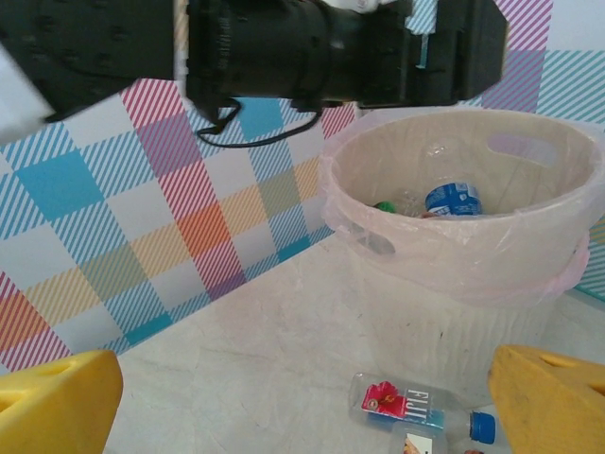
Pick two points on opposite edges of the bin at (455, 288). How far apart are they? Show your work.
True size ~ 36.1 cm
Edge pixels: (462, 108), (462, 398)
Size in the image = 398 - 108 = 290 px
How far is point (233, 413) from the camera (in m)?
0.516
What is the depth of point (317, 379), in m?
0.534
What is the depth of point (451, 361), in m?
0.402
